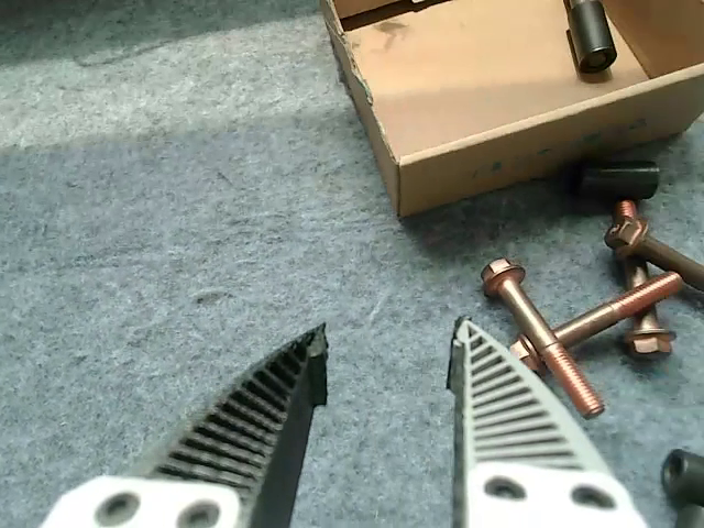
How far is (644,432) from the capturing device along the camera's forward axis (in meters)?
0.20

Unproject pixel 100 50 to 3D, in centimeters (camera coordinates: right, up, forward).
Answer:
(-15.8, 13.4, 31.2)

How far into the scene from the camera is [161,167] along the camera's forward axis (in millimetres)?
275

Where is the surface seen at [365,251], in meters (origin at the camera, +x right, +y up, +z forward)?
(0.007, 0.006, 0.244)

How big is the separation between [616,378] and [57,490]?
25.0cm

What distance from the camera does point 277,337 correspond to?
0.23 m

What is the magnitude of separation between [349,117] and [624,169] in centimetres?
13.9

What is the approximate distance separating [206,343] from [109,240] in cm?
8.1

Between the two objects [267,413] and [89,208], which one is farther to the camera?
[89,208]

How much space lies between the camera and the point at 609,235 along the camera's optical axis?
0.22 metres

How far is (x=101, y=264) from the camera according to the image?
25.8 centimetres

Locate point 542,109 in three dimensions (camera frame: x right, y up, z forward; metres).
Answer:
(0.099, 0.081, 0.259)

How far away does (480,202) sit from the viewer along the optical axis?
0.25 metres

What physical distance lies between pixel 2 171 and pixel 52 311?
9.9 cm

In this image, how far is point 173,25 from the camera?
12.29 inches

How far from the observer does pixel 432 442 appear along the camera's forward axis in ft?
0.69

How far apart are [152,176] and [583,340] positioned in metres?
0.23

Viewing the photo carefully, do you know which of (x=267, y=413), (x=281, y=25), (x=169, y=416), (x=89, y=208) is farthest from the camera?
(x=281, y=25)

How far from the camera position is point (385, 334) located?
22.9cm

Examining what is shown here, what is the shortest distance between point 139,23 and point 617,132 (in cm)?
28.7

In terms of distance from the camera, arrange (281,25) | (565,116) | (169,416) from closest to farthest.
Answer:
1. (565,116)
2. (169,416)
3. (281,25)

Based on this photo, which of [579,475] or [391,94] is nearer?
[579,475]
